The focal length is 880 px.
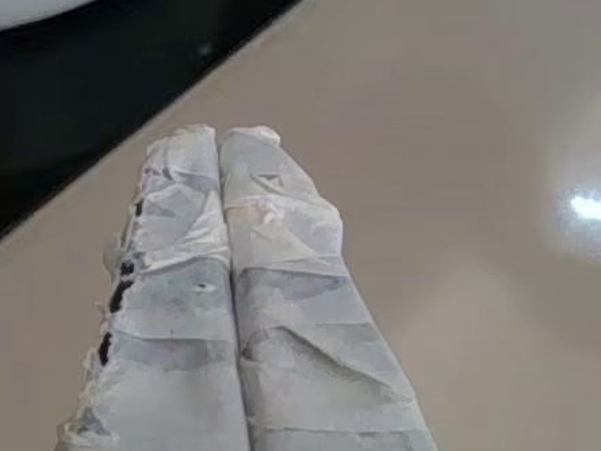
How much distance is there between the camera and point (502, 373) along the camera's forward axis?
1.193 ft

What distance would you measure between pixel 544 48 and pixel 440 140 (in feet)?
0.292

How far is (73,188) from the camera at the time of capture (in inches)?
14.67

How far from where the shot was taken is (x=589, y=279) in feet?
1.301

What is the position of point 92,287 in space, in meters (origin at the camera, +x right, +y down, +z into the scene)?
(-0.085, 0.025, 0.350)

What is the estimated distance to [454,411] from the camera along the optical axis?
350mm

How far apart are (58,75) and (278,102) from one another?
4.11 inches

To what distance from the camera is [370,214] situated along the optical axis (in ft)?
1.295

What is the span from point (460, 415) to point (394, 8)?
0.718 feet

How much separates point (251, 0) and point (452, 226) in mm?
154

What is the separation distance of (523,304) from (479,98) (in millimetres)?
112

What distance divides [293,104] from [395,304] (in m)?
0.111

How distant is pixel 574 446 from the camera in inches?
13.83

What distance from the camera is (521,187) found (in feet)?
1.373

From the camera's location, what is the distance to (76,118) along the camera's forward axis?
1.274 feet

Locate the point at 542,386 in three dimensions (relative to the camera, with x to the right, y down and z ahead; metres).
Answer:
(0.091, 0.062, 0.363)

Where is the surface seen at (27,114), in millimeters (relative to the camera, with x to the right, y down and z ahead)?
(-124, -51, 385)

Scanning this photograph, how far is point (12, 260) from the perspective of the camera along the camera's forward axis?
1.150 ft
